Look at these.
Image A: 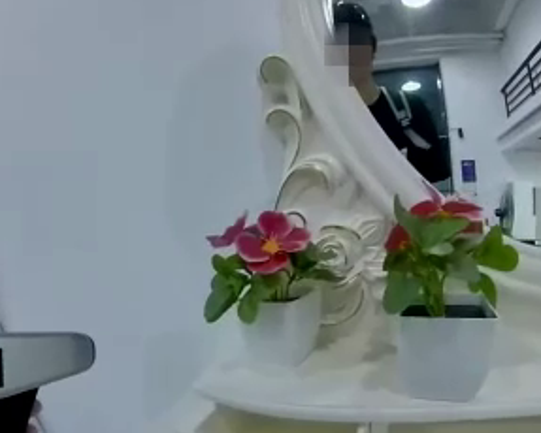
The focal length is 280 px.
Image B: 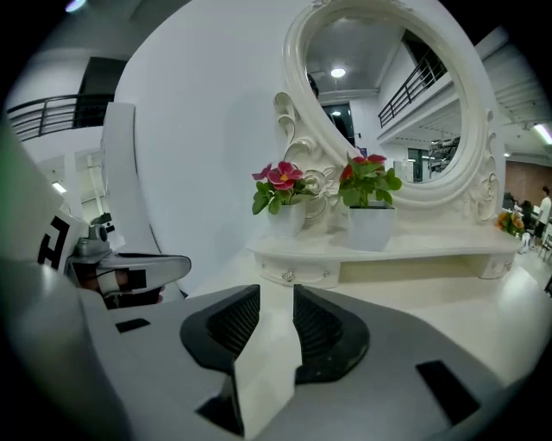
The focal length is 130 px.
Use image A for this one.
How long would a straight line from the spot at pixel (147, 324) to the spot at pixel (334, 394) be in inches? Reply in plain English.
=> They're about 15.2 in apart.
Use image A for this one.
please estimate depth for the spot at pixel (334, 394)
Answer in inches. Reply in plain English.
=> Somewhere near 7.2 in.
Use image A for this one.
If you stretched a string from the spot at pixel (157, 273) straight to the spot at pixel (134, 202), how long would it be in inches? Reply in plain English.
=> Roughly 4.8 in in a straight line.
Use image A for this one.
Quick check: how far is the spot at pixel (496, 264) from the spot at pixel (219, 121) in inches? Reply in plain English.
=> About 13.9 in apart.
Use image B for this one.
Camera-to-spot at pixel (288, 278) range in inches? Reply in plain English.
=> Somewhere near 9.0 in.
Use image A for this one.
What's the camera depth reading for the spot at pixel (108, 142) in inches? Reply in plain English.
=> I'd say 18.8 in.
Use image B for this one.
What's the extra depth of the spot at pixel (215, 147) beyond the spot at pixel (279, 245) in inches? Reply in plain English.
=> 5.8 in, approximately.
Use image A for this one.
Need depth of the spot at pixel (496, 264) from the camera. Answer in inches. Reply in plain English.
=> Around 6.5 in.
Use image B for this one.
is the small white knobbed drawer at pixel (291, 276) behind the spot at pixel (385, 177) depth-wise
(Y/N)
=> Y
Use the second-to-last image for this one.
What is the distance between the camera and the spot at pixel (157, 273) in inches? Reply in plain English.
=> Depth: 17.4 in.
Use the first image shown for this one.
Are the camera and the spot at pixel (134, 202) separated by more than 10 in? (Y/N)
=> Y
